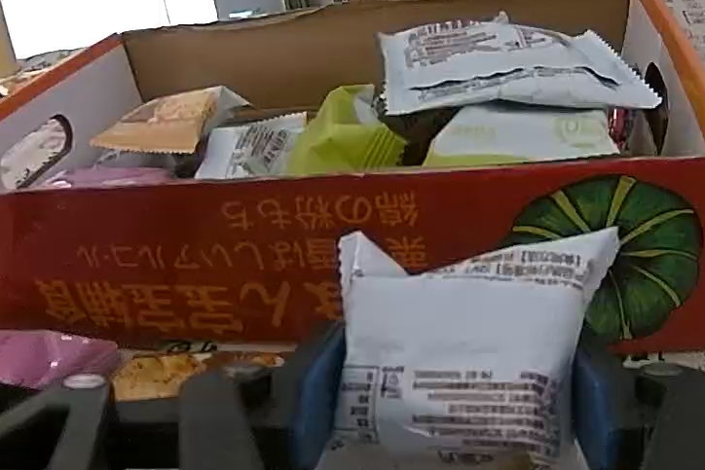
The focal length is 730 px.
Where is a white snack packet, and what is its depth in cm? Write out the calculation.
Position in the image: (442, 63)
Opposite edges: (383, 65), (621, 60)
Span in pixels = sqrt((621 - 383)^2 + (65 - 60)^2) = 238 px
Actual span: about 8.2 cm
Depth = focal length * actual span / span in pixels = 730 * 8.2 / 238 = 25.2 cm
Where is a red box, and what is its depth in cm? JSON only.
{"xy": [232, 261], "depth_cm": 21.4}
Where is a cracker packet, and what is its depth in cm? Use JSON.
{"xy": [171, 125], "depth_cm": 33.6}
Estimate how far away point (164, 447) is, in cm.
8.5
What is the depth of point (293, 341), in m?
0.229
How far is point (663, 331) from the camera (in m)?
0.209
